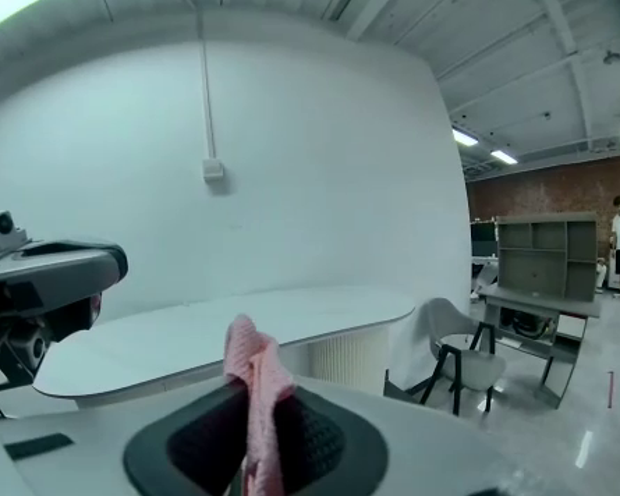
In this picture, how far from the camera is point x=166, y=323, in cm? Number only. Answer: 57.1
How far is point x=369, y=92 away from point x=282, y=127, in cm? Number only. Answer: 76.1
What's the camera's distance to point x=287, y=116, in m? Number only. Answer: 1.046
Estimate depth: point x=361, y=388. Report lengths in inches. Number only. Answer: 24.9
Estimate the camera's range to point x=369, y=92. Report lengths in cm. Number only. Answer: 131.1
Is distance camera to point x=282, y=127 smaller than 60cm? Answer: No.
